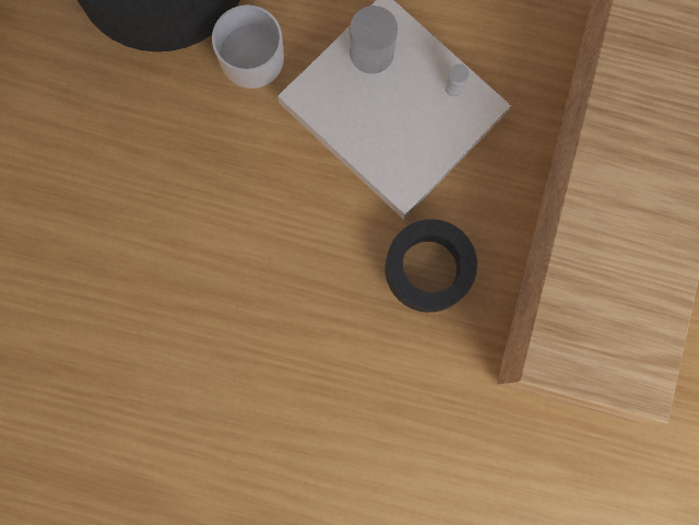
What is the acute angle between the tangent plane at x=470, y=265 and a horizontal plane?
0°
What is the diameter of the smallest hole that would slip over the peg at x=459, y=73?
11 millimeters
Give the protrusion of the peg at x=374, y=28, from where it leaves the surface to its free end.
33 millimeters
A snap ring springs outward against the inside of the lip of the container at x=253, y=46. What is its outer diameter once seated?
36 millimeters
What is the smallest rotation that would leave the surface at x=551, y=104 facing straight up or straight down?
0°
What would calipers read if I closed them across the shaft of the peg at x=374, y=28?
26 millimeters
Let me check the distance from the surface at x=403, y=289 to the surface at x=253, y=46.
169 millimeters
